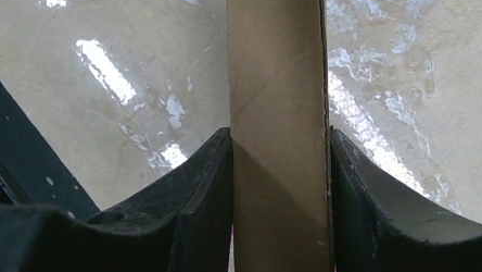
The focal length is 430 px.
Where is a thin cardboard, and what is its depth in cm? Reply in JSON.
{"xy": [278, 68], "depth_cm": 13.3}
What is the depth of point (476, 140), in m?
0.270
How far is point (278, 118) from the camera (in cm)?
13.3
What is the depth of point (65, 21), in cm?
26.1
